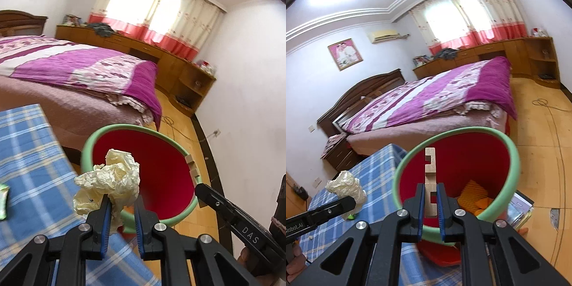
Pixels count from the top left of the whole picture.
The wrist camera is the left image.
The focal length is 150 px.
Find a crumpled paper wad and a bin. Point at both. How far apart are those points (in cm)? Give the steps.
Crumpled paper wad: at (109, 179), depth: about 11.0 cm
Bin: at (87, 145), depth: about 26.0 cm
Offset in the image plane: about 6.8 cm
Depth offset = 26.0 - 11.0 = 15.0 cm
Straight-line distance = sqrt(offset in the image plane^2 + depth offset^2) = sqrt(6.8^2 + 15.0^2) = 16.5 cm
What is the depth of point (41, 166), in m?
0.24
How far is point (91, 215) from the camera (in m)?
0.09
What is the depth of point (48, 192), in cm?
21.1
